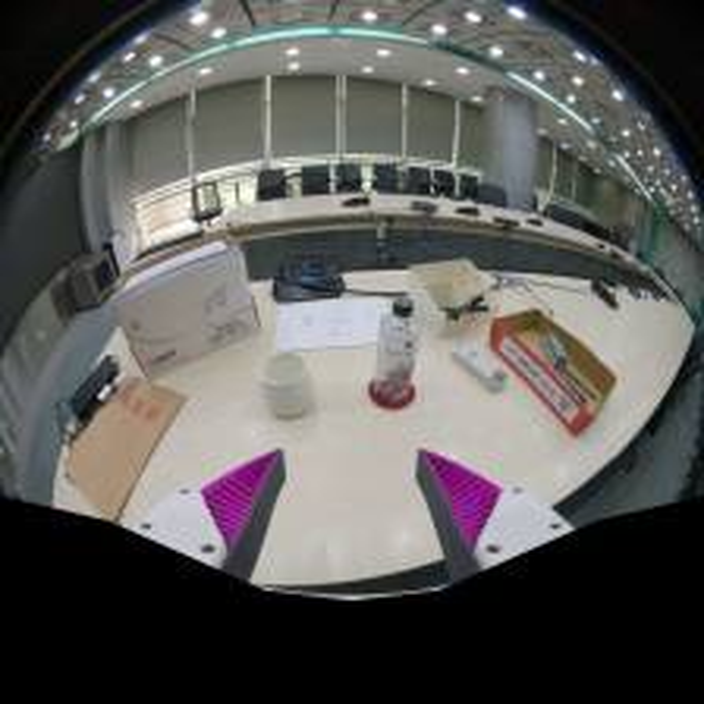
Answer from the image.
Which object, the pale table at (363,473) or the white box, has more distance to the camera? The white box
Which is the more faraway one, the white cup or the black desk phone? The black desk phone
Would the white cup make it through a 6.8 inches-wide passage? Yes
